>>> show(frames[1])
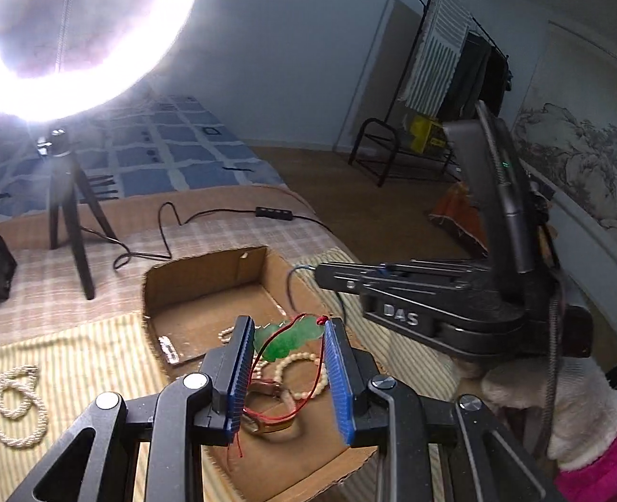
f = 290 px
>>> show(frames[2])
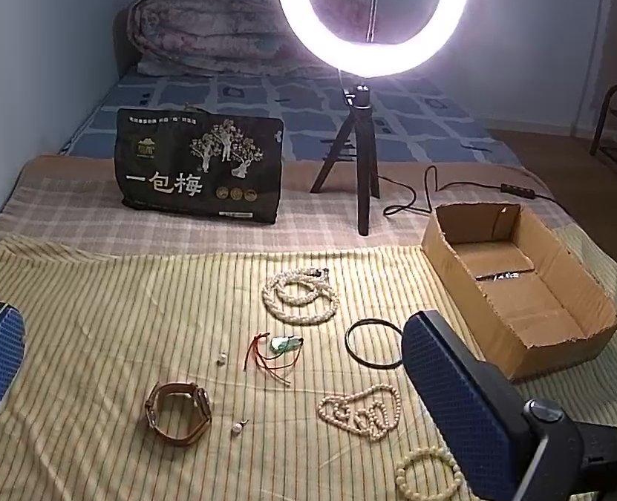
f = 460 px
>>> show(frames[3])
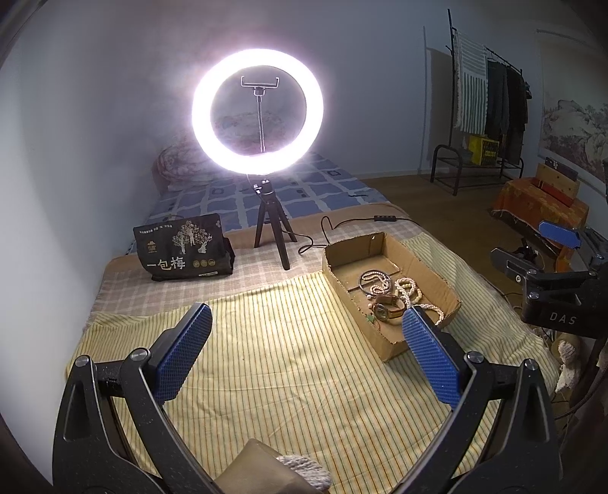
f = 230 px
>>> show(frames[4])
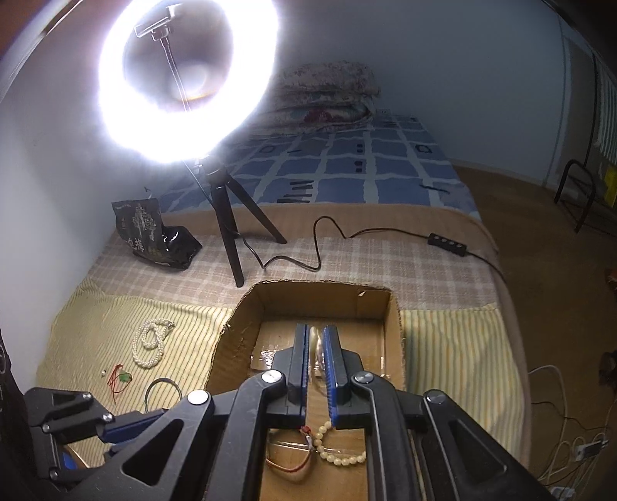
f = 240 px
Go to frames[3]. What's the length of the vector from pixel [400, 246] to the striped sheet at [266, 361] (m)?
0.36

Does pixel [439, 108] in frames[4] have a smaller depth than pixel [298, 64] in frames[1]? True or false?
true

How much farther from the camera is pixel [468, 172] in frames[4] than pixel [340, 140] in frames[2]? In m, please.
0.54

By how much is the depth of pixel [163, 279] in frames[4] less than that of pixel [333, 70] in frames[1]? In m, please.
1.31

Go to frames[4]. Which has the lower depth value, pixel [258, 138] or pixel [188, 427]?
pixel [188, 427]

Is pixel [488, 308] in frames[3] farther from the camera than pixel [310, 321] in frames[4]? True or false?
true

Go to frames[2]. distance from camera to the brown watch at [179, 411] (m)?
0.39

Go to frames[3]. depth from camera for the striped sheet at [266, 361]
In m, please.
0.34

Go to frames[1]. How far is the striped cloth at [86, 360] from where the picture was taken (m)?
0.22

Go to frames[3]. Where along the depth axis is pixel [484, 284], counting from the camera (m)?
0.43

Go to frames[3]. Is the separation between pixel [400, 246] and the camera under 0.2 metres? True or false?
false

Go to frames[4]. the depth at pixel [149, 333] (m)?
0.32

